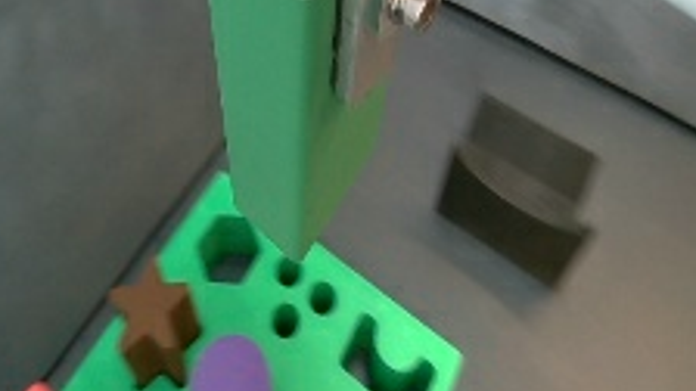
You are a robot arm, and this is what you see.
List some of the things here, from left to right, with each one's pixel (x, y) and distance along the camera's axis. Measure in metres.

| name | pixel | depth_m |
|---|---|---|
| brown star block | [163, 321] | 0.318 |
| black curved block | [514, 184] | 0.481 |

